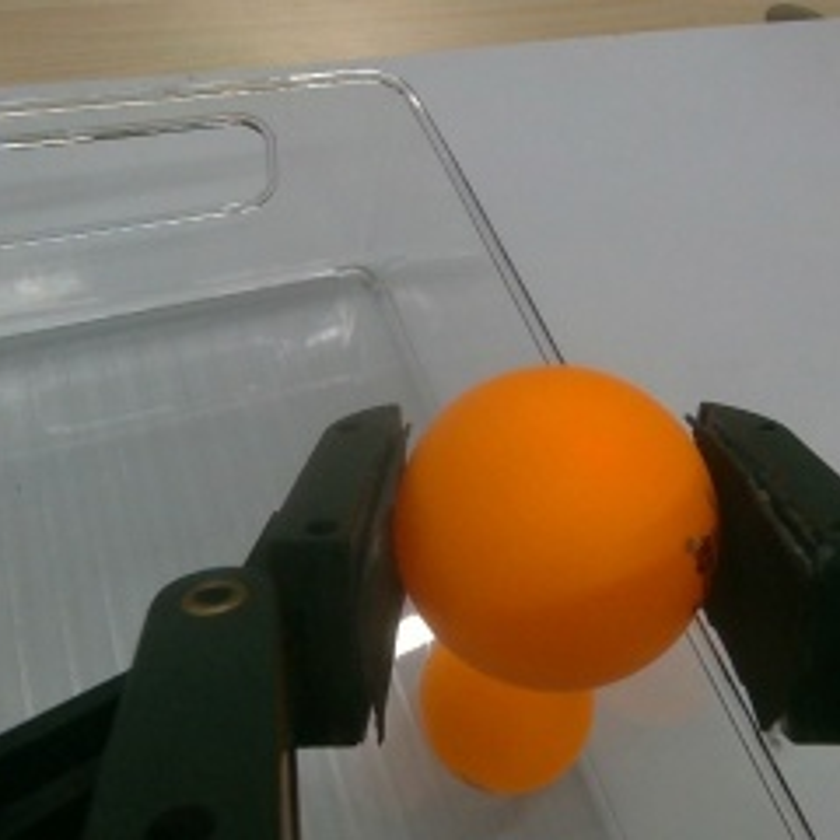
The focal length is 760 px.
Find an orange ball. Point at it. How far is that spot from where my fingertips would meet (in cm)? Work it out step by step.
Where the fingertips would meet: at (541, 470), depth ≈ 11.4 cm
Orange ball: at (554, 516), depth ≈ 8.0 cm
Forward = object depth − fingertip depth = 8.0 − 11.4 = -3.4 cm
Right of the fingertips ≈ -0.1 cm
Down from the fingertips ≈ 0.3 cm
Distance = √(forward² + right² + down²) = √((-3.4)² + (-0.1)² + 0.3²) = 3.4 cm
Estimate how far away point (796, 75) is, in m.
0.378
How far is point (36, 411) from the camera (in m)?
0.217
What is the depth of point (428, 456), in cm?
9.0
